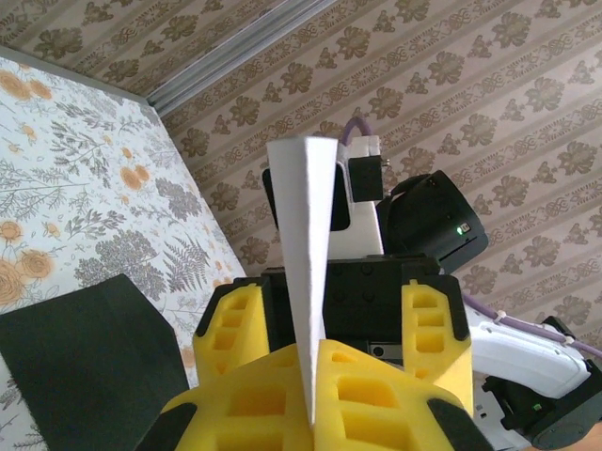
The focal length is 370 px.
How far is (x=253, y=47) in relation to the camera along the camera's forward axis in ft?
2.56

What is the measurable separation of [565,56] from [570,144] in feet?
0.55

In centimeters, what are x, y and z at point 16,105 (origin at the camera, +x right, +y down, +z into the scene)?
(-34.1, -14.3, 43.0)

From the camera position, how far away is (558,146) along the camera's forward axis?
0.72 m

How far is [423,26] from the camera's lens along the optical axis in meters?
0.73

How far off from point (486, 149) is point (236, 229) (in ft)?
1.85

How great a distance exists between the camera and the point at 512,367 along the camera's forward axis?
350 mm

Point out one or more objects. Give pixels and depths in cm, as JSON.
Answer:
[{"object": "sheet", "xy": [304, 235], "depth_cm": 6.1}]

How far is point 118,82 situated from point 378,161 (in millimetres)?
703

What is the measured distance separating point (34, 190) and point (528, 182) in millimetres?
829

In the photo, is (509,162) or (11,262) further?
(509,162)

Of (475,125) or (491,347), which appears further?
(475,125)

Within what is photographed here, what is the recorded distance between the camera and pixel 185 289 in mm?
558

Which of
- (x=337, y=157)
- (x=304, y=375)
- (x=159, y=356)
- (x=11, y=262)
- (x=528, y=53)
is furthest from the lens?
(x=528, y=53)

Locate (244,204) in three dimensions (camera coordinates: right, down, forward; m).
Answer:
(-0.137, -0.050, 0.836)

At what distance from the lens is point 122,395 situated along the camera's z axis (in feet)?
1.21

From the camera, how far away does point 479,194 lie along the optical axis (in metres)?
0.76

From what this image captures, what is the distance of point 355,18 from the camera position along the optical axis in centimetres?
74.9
